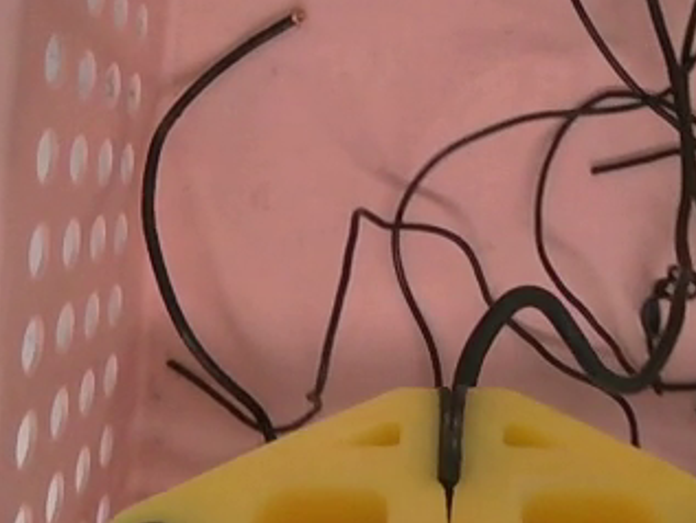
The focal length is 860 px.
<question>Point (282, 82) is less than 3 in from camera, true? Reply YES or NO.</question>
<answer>NO</answer>
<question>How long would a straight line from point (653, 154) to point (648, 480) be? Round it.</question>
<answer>around 6 in</answer>
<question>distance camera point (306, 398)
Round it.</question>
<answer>around 8 in</answer>
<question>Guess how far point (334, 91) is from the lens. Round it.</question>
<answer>around 8 in</answer>
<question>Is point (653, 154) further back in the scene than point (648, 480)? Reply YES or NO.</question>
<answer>YES</answer>
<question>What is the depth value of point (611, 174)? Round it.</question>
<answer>around 8 in</answer>
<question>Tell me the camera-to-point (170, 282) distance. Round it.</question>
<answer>around 8 in</answer>
